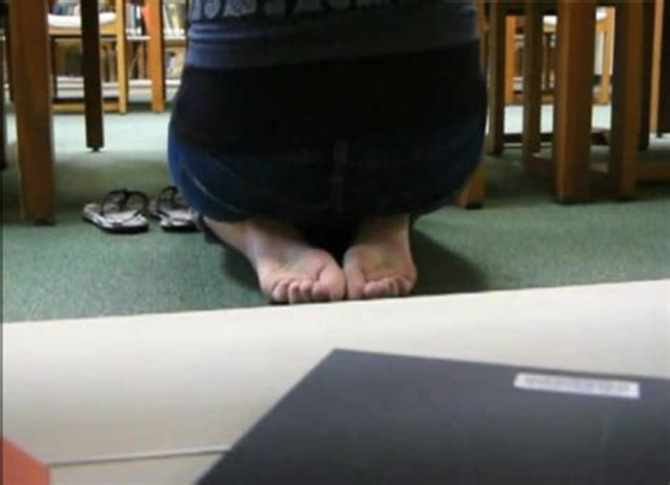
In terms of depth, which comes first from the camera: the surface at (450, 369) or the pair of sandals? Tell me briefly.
Closer: the surface at (450, 369)
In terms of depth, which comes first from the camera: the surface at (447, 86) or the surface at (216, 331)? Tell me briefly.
Closer: the surface at (216, 331)
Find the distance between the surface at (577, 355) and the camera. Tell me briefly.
Looks like 152 cm.
